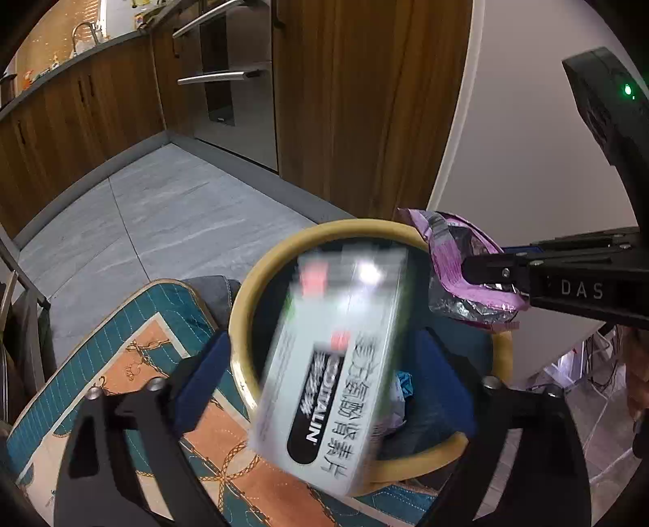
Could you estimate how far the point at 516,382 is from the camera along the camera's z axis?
0.998 ft

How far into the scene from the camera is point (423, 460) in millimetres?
119

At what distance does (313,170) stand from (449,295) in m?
0.477

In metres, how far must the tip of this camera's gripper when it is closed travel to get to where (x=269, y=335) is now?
0.114

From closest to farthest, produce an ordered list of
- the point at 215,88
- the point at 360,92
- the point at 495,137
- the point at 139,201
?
the point at 495,137 → the point at 360,92 → the point at 215,88 → the point at 139,201

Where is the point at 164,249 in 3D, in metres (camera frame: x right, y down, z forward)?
(-0.438, -0.047, 0.598)

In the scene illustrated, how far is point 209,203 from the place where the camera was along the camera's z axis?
732mm

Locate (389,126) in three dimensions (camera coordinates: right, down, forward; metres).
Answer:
(0.111, -0.228, 0.353)

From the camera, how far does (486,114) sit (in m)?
0.166

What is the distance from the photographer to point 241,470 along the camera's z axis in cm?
13.4

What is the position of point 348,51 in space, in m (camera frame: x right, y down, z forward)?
(0.045, -0.357, 0.300)

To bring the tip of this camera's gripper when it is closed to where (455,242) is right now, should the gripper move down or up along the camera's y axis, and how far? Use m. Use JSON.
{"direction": "up", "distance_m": 0.049}

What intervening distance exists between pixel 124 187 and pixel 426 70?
122.1 centimetres

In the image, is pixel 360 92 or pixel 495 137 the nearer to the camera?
pixel 495 137

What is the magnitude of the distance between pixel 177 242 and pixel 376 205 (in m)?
0.535

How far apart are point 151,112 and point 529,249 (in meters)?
1.603

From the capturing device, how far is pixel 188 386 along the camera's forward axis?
0.069m

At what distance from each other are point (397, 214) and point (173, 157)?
3.737 feet

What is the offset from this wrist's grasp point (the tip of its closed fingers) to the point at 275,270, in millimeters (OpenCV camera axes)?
(-44, -31, 105)

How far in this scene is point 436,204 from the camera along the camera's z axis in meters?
0.272

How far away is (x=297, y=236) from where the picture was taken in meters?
0.255

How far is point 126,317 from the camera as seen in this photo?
0.683 feet

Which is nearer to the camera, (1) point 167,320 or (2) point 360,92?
(1) point 167,320

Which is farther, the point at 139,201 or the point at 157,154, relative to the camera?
the point at 157,154

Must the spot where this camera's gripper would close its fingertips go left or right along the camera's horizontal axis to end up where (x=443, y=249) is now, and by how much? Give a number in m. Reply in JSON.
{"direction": "right", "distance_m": 0.073}

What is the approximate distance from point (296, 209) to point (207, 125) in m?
0.501

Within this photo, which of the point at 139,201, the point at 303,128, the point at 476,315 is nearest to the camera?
the point at 476,315
